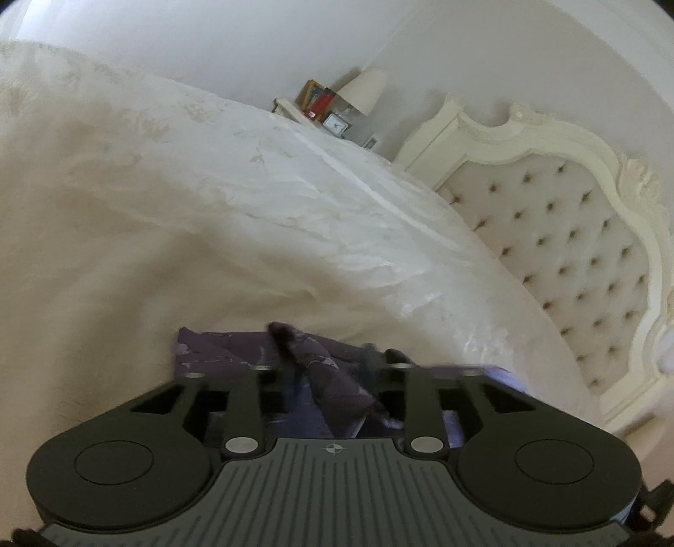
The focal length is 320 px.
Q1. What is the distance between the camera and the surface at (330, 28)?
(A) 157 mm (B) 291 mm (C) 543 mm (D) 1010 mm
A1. D

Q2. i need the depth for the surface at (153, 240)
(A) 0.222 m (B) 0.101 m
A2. A

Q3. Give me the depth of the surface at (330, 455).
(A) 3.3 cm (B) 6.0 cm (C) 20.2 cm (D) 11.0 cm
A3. B

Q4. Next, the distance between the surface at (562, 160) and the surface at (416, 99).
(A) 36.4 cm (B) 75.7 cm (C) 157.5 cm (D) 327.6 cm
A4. B

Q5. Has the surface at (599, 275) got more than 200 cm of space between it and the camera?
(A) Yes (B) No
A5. B

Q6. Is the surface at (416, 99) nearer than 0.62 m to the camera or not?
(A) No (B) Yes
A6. A

